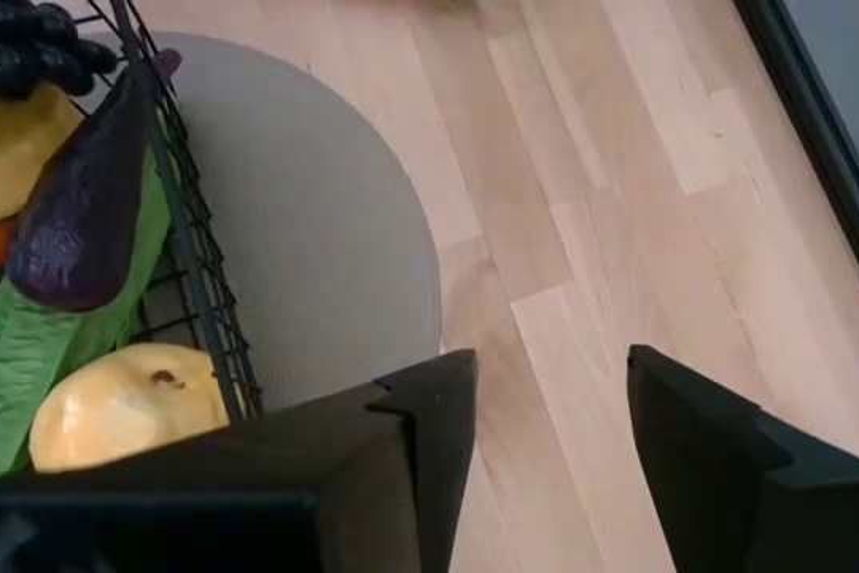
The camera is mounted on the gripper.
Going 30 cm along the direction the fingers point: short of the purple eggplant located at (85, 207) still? no
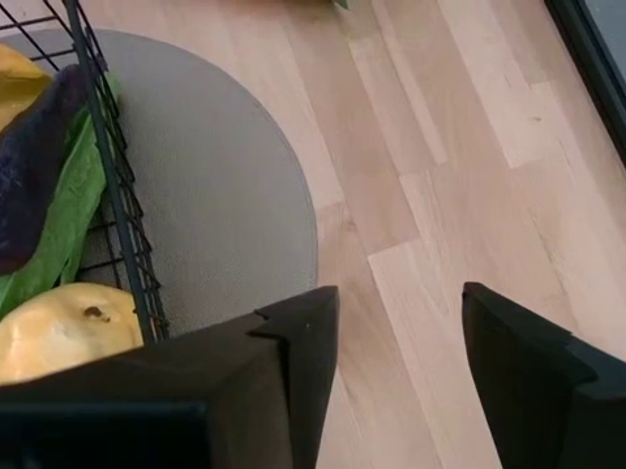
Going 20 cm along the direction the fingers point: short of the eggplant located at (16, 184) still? no
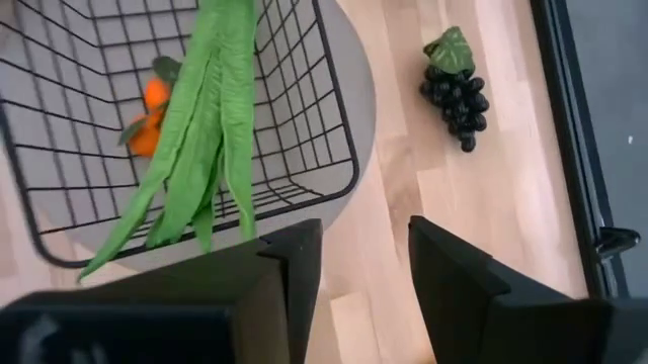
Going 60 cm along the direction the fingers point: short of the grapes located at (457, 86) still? no
